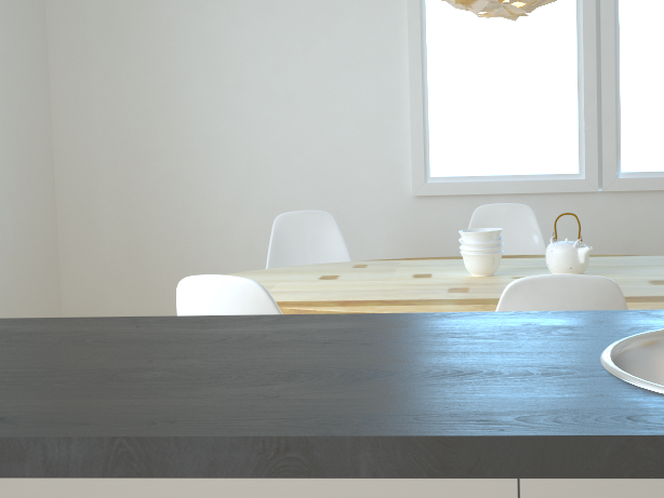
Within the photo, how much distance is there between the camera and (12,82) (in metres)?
4.66

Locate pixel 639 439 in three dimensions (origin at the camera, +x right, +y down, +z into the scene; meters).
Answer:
(0.28, 0.17, 0.87)

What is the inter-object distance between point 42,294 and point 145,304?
0.51m

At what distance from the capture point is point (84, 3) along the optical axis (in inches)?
196

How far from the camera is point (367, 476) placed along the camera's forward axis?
91 cm

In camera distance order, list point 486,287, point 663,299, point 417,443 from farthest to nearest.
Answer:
point 486,287, point 663,299, point 417,443

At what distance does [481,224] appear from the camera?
13.6 feet

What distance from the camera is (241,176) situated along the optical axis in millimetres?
4976

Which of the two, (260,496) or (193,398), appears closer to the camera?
(260,496)

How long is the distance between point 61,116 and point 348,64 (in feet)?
5.05

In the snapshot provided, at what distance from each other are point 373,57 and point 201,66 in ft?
2.92

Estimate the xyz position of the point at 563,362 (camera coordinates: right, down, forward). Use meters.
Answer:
(0.28, 0.14, 1.15)

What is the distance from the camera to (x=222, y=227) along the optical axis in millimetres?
5026

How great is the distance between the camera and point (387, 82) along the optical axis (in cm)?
481

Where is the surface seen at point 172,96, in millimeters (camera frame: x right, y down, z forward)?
(-822, -790, 4976)

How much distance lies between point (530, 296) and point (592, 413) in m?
1.22

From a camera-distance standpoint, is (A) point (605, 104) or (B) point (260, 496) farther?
(A) point (605, 104)

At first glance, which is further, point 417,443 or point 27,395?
point 27,395

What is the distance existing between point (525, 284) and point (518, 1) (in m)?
1.17

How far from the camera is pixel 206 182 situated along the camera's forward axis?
16.4ft

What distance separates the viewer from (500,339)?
1284mm

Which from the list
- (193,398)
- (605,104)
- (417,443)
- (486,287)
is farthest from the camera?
(605,104)

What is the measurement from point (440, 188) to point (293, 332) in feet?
11.4
